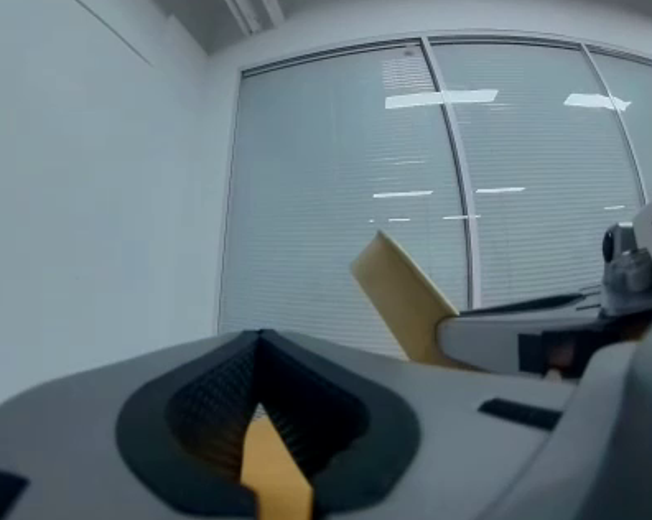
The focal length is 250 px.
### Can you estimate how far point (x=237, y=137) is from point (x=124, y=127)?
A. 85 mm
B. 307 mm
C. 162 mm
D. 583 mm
D

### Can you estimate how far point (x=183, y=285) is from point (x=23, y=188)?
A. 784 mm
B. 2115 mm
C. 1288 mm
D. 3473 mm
A

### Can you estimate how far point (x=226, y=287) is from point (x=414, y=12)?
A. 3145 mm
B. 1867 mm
B

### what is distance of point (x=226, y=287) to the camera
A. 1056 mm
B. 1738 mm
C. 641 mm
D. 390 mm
A

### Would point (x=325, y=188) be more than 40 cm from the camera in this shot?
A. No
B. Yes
B

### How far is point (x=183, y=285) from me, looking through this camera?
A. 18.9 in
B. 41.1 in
B

